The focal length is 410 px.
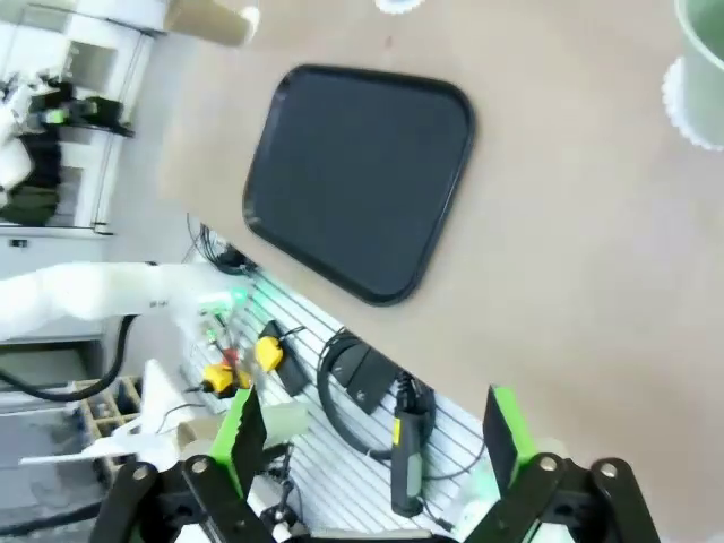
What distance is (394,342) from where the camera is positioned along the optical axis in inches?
18.29

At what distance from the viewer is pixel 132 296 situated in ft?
2.347

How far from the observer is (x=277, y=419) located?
708 millimetres

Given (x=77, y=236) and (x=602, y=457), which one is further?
(x=77, y=236)

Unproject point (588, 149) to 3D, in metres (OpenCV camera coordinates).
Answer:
(0.204, -0.122, 0.326)

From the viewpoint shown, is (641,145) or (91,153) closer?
(641,145)

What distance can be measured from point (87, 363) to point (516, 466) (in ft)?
18.457

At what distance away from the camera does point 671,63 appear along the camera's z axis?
0.265m

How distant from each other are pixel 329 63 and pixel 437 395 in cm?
50.9

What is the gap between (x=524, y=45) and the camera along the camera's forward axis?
0.356 metres

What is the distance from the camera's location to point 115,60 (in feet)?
9.686

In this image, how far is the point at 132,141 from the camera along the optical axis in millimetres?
3219

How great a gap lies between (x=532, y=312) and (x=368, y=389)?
360 millimetres

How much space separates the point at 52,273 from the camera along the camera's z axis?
0.629 m

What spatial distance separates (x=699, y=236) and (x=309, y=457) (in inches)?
29.36

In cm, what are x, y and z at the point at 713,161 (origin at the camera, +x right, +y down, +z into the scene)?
(29.9, -10.5, 25.2)

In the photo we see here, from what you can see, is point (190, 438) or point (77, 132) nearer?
point (190, 438)
